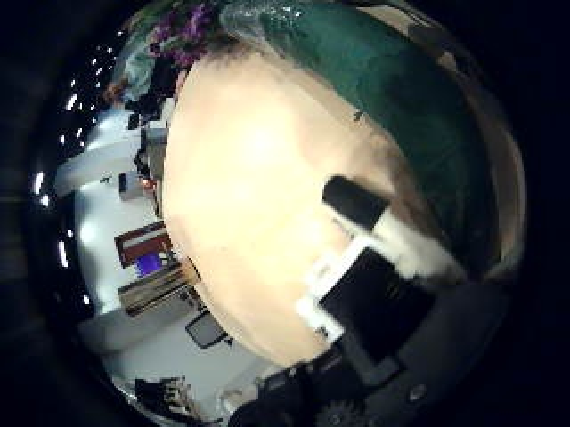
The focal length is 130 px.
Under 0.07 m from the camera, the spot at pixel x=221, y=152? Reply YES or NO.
NO.
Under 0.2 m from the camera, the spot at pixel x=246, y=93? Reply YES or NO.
YES.
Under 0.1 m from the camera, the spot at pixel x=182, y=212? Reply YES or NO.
NO.
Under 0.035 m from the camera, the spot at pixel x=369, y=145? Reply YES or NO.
NO.
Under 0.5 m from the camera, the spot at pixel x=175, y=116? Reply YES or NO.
YES.
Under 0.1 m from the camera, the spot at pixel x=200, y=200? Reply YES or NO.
NO.
